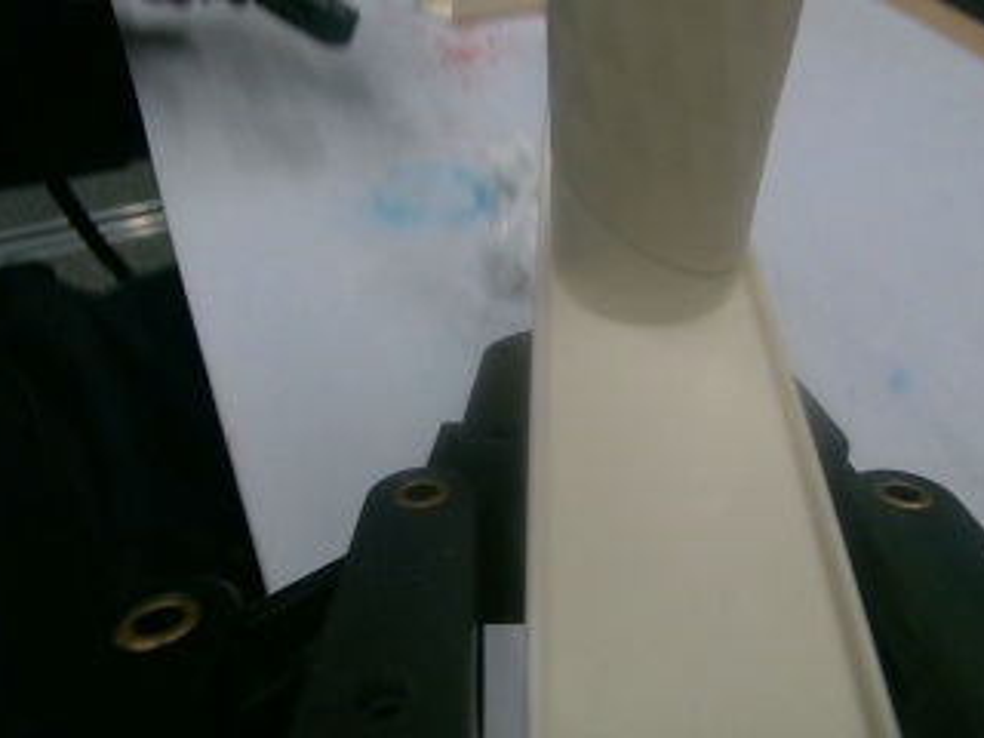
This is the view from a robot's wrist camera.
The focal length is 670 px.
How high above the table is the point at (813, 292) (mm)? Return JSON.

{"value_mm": 0}

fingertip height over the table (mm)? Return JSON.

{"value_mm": 99}

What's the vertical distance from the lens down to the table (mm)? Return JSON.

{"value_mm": 189}

